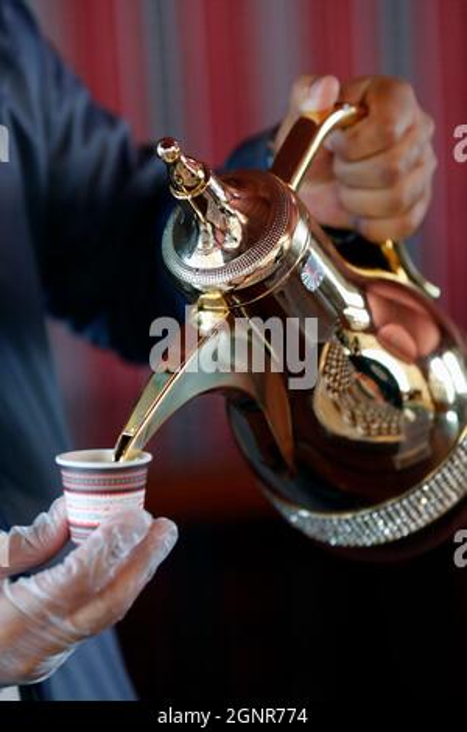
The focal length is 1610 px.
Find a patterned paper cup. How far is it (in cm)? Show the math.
Pixel: (100, 486)
Edge pixels: (67, 508), (151, 455)
Apparent size = sqrt((151 - 67)**2 + (508 - 455)**2) = 99 px
Physical size ~ 5.7 cm
Distance = focal length * physical size / apparent size = 1610 * 5.7 / 99 = 92.7 cm
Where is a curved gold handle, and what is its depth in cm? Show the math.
Pixel: (305, 156)
Edge pixels: (298, 119), (431, 298)
Apparent size = sqrt((431 - 298)**2 + (298 - 119)**2) = 223 px
Physical size ~ 15.0 cm
Distance = focal length * physical size / apparent size = 1610 * 15.0 / 223 = 108.3 cm
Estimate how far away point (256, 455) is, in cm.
114.2
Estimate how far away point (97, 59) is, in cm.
126.2
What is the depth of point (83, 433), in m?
1.268
